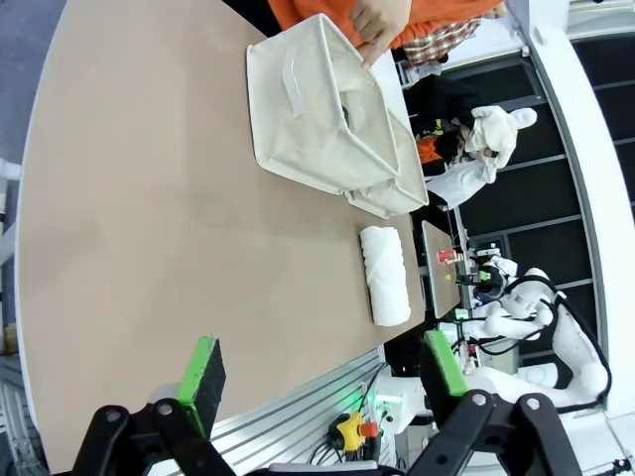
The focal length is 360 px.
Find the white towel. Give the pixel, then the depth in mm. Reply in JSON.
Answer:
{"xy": [384, 275], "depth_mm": 734}

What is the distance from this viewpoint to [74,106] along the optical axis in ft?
0.822

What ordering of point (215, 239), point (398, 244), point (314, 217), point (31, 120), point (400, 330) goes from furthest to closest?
point (400, 330)
point (398, 244)
point (314, 217)
point (215, 239)
point (31, 120)

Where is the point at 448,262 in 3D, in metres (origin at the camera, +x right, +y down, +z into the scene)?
(0.903, 0.124, 2.335)

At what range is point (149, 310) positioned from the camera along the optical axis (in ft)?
0.970

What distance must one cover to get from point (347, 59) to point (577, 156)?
4175mm

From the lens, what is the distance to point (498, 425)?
87 mm

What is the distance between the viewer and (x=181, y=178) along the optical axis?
360 mm

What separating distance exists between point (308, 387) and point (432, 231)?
1.692 meters

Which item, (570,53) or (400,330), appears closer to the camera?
(400,330)

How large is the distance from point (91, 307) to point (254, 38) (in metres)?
0.512

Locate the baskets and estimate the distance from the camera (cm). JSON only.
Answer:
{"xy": [309, 110], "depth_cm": 45.3}

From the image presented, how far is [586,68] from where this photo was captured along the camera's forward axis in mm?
3200

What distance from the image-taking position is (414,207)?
915 millimetres

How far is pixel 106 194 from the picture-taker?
275 millimetres

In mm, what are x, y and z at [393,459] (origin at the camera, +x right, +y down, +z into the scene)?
(272, 759, 1091)

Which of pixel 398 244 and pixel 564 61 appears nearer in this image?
pixel 398 244

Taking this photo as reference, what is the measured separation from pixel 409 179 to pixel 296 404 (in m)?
0.636

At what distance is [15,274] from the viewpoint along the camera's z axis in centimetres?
19.4
